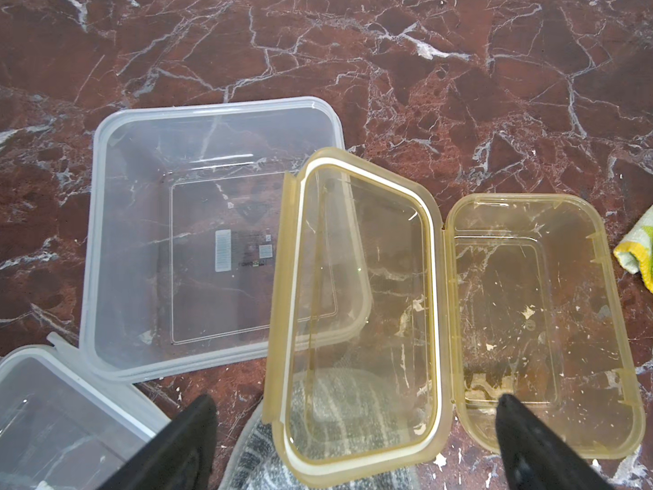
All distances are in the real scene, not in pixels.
Calculate the distance from the point at [471, 89] to the point at [110, 409]. -> Somewhere around 43.8 centimeters.
The point at [533, 455]: more than 17 centimeters from the lens or not? -> No
distance from camera to the point at [195, 420]? -> The point at [195, 420] sits about 8.9 centimeters away.
Could you tell me how far apart the point at [92, 16] and the point at [533, 455] really are? -> ~49.0 centimeters
From the camera's viewpoint, is the point at [92, 16] closer in than the point at [110, 409]? -> No
I want to know how far the point at [476, 242] is from the camera. -> It's 28.2 centimeters away.
